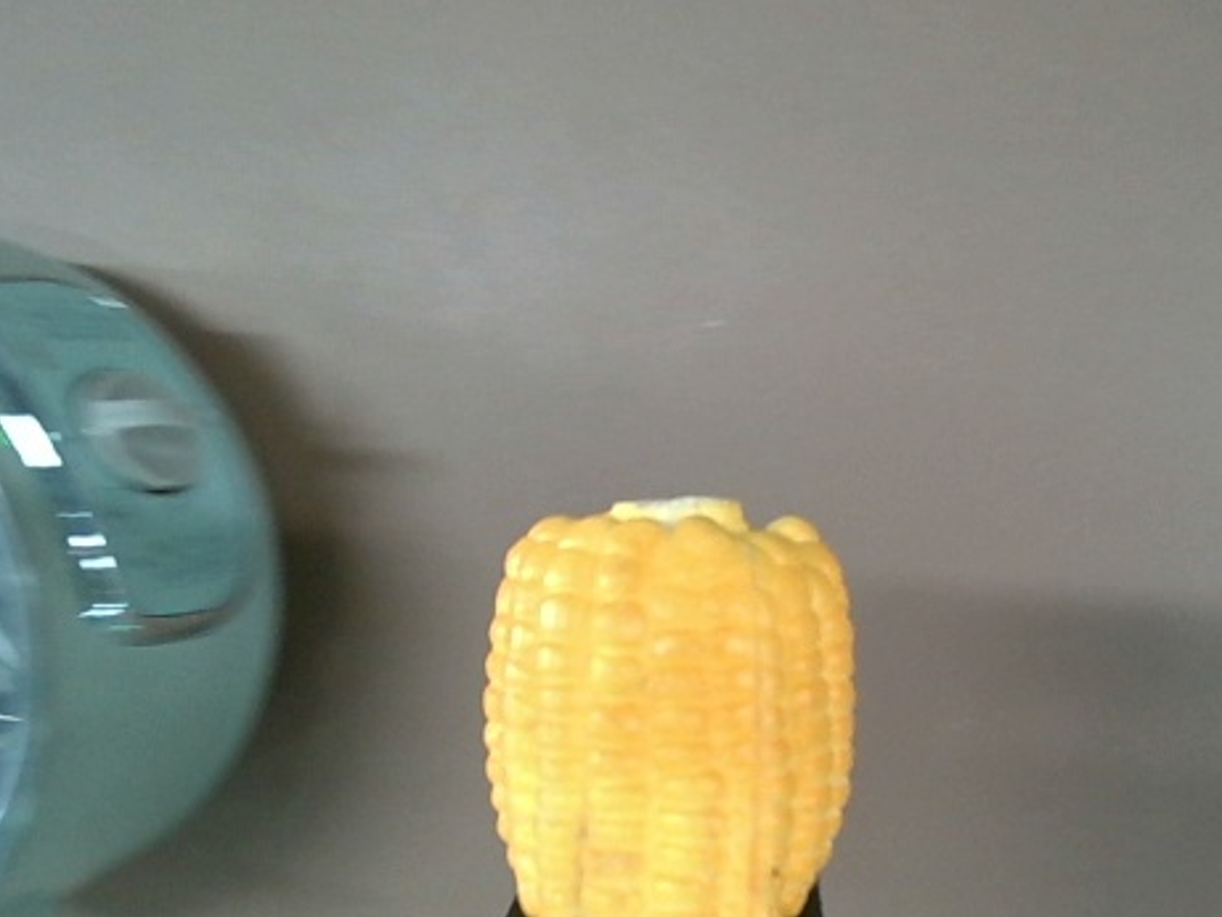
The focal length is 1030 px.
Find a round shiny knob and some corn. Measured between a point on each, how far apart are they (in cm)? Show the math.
Round shiny knob: at (141, 430), depth ≈ 31.4 cm
Corn: at (671, 637), depth ≈ 12.4 cm
Difference in the image plane ≈ 18.4 cm
Depth difference = 31.4 - 12.4 = 19.0 cm
Straight-line distance = √(difference in the image plane² + depth difference²) = √(18.4² + 19.0²) = 26.4 cm
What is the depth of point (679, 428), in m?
0.380
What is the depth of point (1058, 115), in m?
0.351
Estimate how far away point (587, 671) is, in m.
0.124
